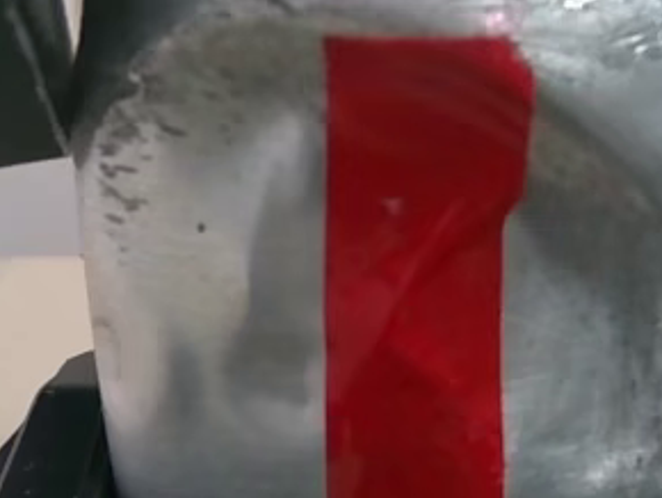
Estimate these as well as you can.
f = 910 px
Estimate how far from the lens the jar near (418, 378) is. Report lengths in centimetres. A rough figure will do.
It's 6cm away.

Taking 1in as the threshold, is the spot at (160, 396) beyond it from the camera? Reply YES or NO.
YES

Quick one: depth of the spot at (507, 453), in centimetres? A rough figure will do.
I'd say 6cm.

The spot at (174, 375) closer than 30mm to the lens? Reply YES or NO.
NO

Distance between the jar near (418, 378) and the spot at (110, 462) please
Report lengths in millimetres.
~26mm

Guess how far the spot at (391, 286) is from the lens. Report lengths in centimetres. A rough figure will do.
It's about 6cm away.

